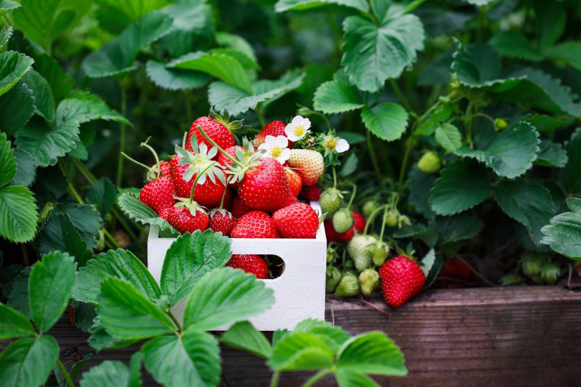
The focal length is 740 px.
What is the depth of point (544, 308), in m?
0.641
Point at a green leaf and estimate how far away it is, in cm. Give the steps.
Pixel: (258, 95)
Opposite edges: (210, 102), (302, 81)
Span in the image = √((302 - 210)² + (102 - 81)²) = 94 px
Actual span ≈ 8.5 cm
Depth = focal length · actual span / span in the image = 740 · 8.5 / 94 = 66.9 cm
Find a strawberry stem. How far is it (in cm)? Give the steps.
Pixel: (219, 147)
Opposite edges: (197, 128), (243, 166)
Span in the image = √((243 - 197)² + (166 - 128)²) = 60 px
Actual span ≈ 4.4 cm
Depth = focal length · actual span / span in the image = 740 · 4.4 / 60 = 54.3 cm
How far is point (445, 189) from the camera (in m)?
0.662
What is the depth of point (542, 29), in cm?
81.5
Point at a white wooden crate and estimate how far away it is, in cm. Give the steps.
Pixel: (285, 287)
Opposite edges: (147, 255), (323, 283)
Span in the image = √((323 - 147)² + (283 - 255)²) = 178 px
Actual span ≈ 13.4 cm
Depth = focal length · actual span / span in the image = 740 · 13.4 / 178 = 55.7 cm
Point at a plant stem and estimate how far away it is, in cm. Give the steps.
Pixel: (122, 133)
Opposite edges: (118, 186), (123, 82)
Span in the image = √((123 - 118)² + (186 - 82)²) = 104 px
Actual span ≈ 10.8 cm
Depth = focal length · actual span / span in the image = 740 · 10.8 / 104 = 76.8 cm
